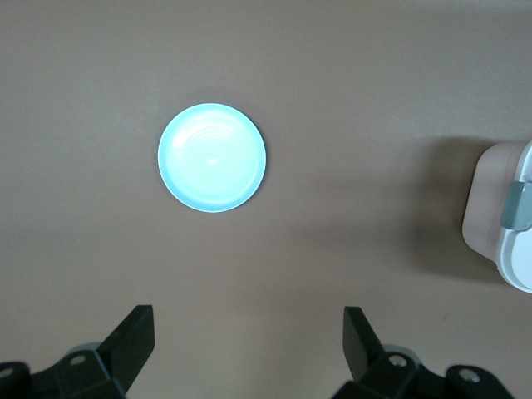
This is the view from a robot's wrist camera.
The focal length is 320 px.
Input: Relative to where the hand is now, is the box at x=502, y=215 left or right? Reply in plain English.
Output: Aligning the TCP with the box requires a shift to the right.
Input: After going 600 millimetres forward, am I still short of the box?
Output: No.
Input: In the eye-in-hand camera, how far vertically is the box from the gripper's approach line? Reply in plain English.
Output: On the wrist cam picture, the box is away from where the fingers aim, vertically, by 21 millimetres up.
